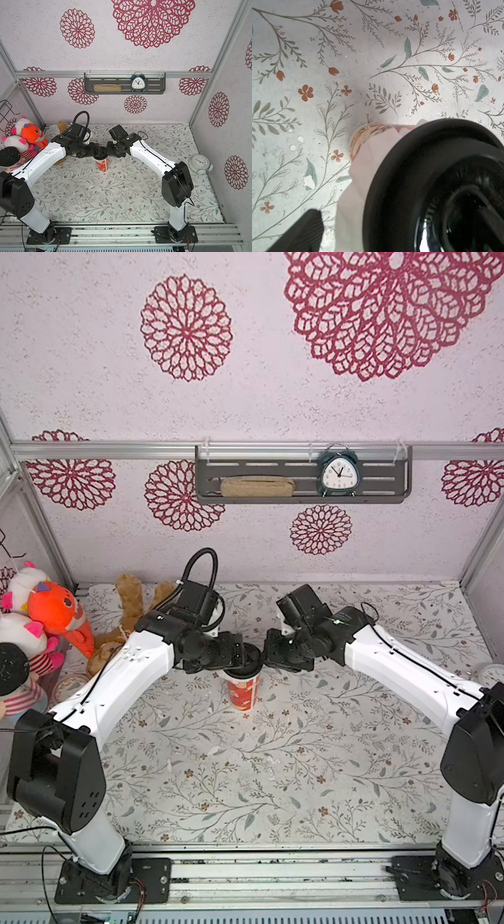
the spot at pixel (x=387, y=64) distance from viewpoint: 24.4 centimeters
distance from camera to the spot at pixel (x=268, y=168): 23.0 centimeters
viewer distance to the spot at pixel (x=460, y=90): 27.2 centimeters
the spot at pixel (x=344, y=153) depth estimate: 24.6 centimeters
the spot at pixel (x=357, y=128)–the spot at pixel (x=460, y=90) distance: 15.5 centimeters
